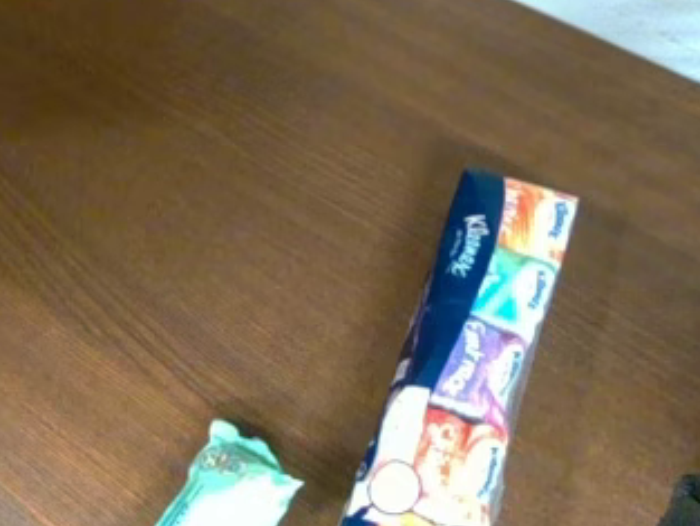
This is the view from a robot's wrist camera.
**distance from camera to pixel (678, 7)? No need to be exact.**
21 inches.

**What distance is pixel (609, 202) from the camera at? No need to be exact.**
21 inches.

**Range to pixel (289, 66)? No need to be exact.**
23 inches.

**Pixel (678, 7) is how far from pixel (289, 66)? No need to be exact.**
11 inches.

**Compute the depth of pixel (14, 359) in camera coordinates. No need to be exact.**
18 inches.

**How far apart, point to point, are pixel (385, 511) and pixel (551, 25)? No need to be exact.**
17 inches.

